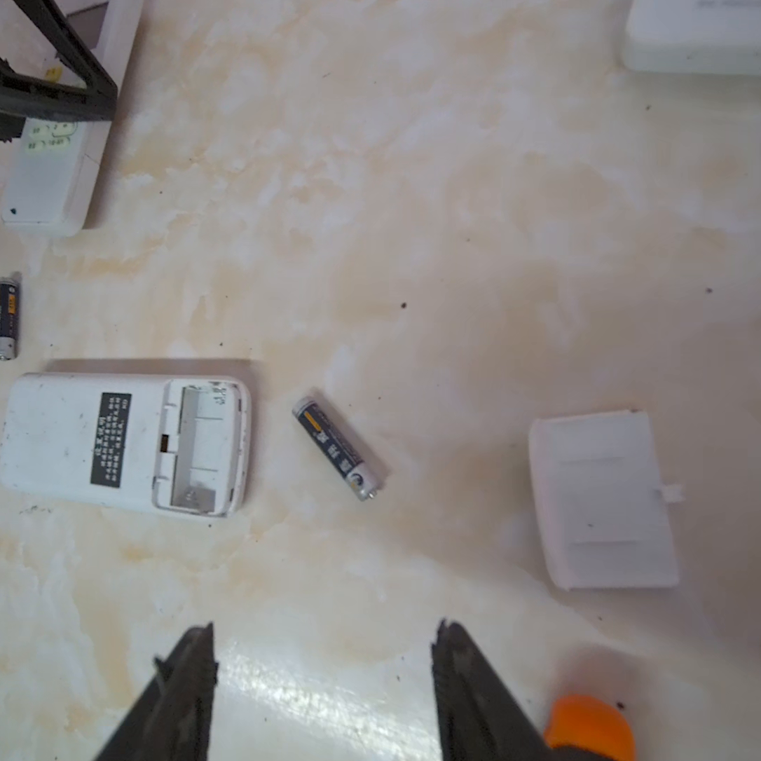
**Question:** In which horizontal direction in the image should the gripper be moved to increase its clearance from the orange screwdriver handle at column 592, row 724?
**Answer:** Left

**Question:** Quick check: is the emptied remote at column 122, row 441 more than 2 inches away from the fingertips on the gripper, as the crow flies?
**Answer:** Yes

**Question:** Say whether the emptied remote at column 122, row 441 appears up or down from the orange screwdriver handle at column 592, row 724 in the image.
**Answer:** Up

